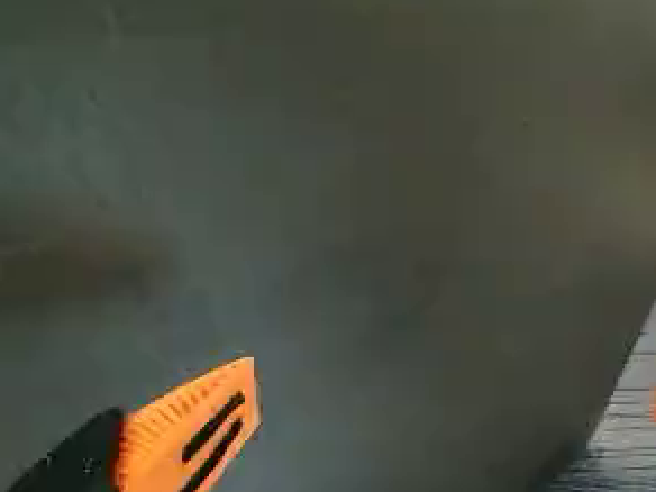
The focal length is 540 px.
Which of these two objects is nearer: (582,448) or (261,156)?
(261,156)

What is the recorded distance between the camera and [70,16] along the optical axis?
0.506ft

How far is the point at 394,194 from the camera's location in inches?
10.21

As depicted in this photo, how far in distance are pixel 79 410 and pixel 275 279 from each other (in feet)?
0.287

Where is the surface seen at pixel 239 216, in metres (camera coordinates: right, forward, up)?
(-0.033, 0.218, 0.012)

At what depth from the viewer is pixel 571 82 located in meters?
0.285

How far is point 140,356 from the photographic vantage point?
23.1 centimetres

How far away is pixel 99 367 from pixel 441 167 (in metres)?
0.171

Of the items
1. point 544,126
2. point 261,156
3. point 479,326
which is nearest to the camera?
point 261,156

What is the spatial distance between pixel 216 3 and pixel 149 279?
100 mm

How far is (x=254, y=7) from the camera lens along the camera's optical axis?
175 mm

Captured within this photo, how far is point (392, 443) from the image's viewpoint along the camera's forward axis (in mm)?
419

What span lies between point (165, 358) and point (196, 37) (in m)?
0.131

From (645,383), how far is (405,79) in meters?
1.099

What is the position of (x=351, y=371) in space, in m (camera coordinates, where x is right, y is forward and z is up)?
(0.015, 0.328, -0.076)

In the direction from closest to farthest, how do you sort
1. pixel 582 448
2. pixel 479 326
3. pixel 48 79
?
1. pixel 48 79
2. pixel 479 326
3. pixel 582 448

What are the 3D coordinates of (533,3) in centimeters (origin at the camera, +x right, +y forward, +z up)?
(9.5, 23.5, 11.4)

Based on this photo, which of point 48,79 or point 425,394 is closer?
point 48,79

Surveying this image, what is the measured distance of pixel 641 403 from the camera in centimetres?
100.6

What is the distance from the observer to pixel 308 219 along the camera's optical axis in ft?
0.782

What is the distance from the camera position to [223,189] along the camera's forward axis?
0.208 meters

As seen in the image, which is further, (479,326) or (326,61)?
(479,326)

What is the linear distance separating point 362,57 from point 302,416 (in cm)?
21.1
